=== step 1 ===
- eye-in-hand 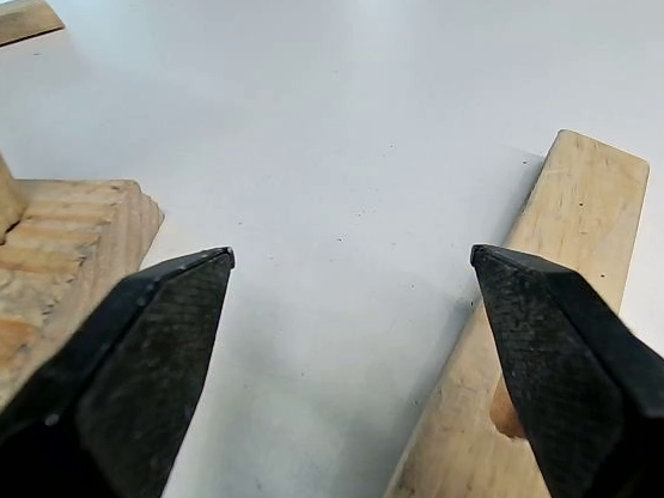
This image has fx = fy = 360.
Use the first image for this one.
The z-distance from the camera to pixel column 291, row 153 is 193 millimeters.
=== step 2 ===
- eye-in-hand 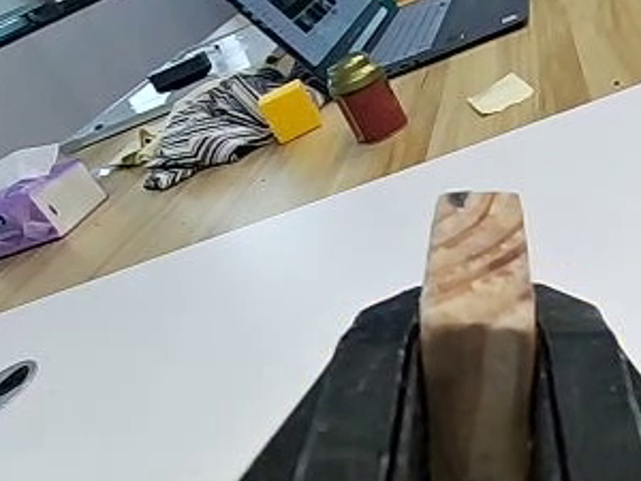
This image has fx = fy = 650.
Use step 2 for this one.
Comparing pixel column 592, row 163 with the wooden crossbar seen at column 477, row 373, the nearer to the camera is the wooden crossbar seen at column 477, row 373.
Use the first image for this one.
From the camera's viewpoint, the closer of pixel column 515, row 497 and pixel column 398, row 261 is pixel column 515, row 497.
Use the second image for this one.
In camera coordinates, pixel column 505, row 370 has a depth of 71 millimeters.
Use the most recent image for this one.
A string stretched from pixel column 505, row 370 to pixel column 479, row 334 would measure 5 millimeters.
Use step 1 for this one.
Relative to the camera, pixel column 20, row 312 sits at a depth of 118 millimeters.
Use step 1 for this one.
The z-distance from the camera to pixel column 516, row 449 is 93 millimeters.
